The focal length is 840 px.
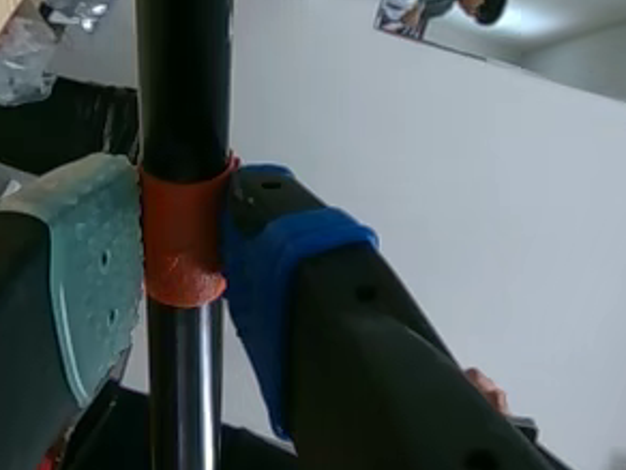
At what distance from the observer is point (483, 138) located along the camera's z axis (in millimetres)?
2228

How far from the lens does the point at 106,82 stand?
2.193 meters

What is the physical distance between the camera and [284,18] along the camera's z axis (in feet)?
7.128

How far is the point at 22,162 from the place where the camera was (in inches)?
77.49

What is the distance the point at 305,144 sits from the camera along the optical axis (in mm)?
2238

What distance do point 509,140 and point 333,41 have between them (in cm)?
52.9

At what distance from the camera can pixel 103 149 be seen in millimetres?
1954

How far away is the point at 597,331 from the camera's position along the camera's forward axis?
2284 mm

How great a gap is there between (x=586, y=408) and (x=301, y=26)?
126.3 centimetres

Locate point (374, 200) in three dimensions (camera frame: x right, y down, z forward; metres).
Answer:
(0.160, -0.095, 2.265)

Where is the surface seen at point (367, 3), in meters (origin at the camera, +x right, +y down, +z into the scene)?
(0.142, -0.608, 2.173)

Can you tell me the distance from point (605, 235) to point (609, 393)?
1.387ft

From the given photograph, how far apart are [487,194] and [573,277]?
315mm

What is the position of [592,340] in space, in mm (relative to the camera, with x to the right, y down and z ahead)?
(735, 273, 2288)

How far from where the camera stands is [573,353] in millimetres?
2296

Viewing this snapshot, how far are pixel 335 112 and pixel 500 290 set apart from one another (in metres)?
0.646

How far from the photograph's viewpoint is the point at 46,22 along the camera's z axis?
1.712 meters
